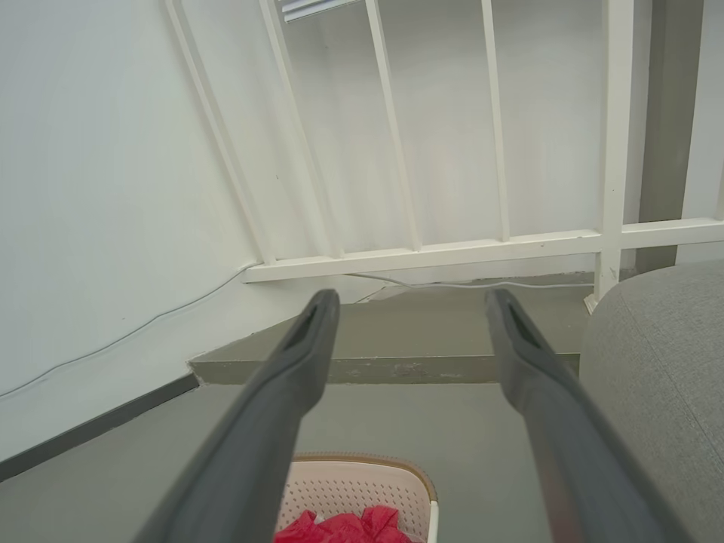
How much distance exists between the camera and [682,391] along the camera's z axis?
0.871ft

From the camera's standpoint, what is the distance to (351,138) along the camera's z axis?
0.959 m

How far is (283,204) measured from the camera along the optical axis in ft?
3.151

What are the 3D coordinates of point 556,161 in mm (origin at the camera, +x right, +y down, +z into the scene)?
(480, -273, 852)

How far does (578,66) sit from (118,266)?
1.100m

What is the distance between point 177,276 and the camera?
0.900 m

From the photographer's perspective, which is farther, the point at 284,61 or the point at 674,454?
the point at 284,61

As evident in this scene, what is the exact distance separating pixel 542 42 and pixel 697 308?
0.703 metres

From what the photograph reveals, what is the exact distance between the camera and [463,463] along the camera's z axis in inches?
23.47

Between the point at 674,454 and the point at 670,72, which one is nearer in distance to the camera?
the point at 674,454

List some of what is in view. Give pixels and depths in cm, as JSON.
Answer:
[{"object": "basket", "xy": [363, 482], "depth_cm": 51.2}]

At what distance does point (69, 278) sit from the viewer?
0.808m

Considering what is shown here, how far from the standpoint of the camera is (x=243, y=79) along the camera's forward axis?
2.744 feet

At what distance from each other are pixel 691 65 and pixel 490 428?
823 mm

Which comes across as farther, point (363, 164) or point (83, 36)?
point (363, 164)

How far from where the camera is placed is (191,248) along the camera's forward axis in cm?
89.4

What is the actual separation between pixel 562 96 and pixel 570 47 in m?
0.101

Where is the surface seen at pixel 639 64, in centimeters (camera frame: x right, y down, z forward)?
(60.6, -45.4, 72.1)
